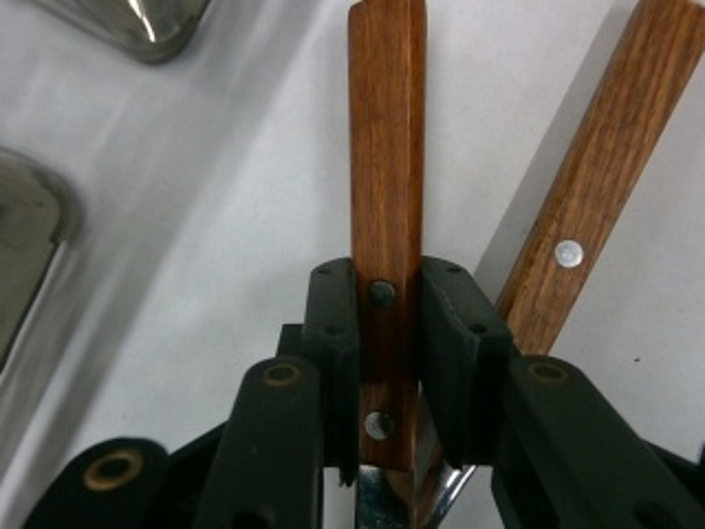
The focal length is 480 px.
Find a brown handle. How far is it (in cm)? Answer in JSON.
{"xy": [670, 27], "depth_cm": 9.9}
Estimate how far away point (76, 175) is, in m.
0.114
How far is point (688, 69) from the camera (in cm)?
10.0
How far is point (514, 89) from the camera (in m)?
0.111
